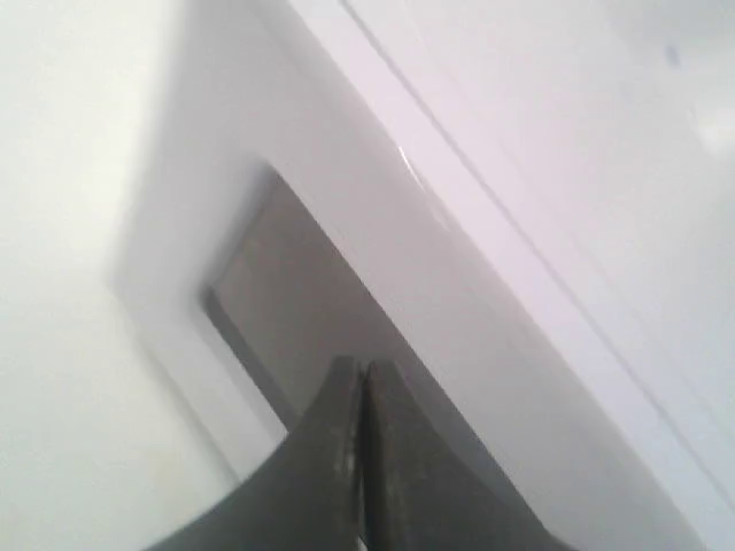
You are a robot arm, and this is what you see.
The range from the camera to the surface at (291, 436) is 8.4 cm.
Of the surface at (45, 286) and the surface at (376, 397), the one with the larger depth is the surface at (45, 286).
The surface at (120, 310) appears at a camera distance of 37.6 cm.
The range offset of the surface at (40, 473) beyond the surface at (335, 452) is 23.1 cm.
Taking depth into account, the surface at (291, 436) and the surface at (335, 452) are 0.8 cm apart.
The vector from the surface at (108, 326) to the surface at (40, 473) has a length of 9.3 cm.
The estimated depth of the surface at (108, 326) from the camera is 36.9 cm.
